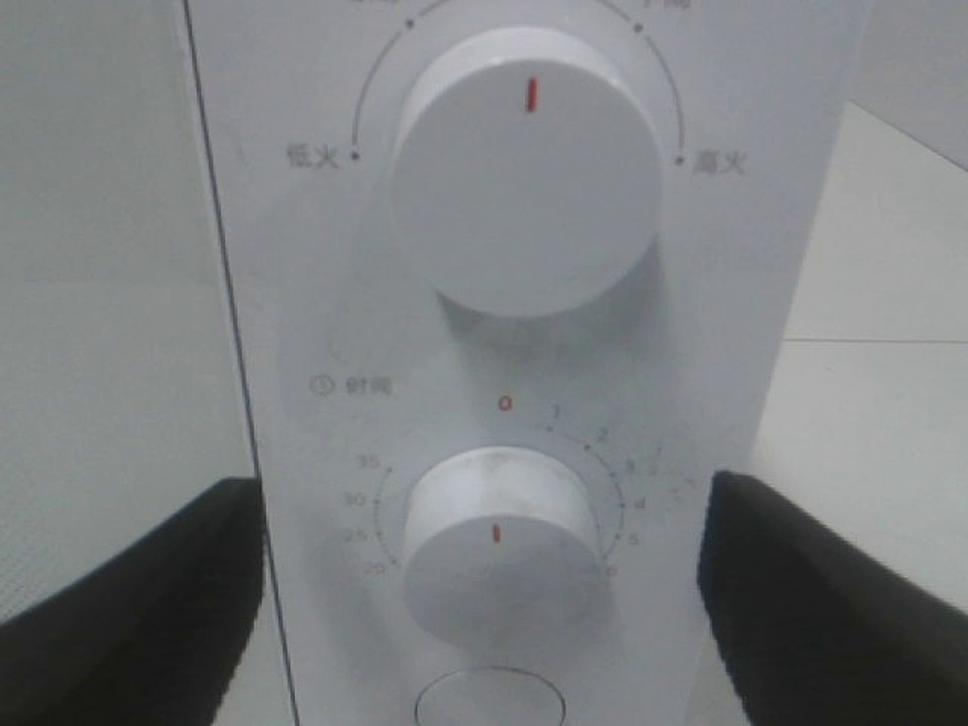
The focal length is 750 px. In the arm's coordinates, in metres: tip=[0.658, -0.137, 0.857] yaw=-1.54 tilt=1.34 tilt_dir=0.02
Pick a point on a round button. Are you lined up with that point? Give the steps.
Round button: at (487, 704)
Spot straight below the gripper: (478, 612)
Offset right in the image ≈ 0.006 m
Offset up in the image ≈ 0.017 m (as if seen from straight overhead; perspective puts the point's pixel below the landing spot)
Image right, in the arm's axes = (cos(yaw), sin(yaw)) = (cos(-1.54), sin(-1.54)) = (0.031, -1.000)
Image up, in the arm's axes = (-sin(yaw), cos(yaw)) = (1.000, 0.031)
Move = offset right × image right + offset up × image up = 0.006 × (0.031, -1.000) + 0.017 × (1.000, 0.031) = (0.017, -0.005) m
Target = tip + move = (0.658, -0.137) + (0.017, -0.005) = (0.675, -0.142) m
Length of the move = √(0.017² + (-0.005)²) = 0.018 m
Lined up (within 0.02 m)? 0.018 < 0.02, so yes
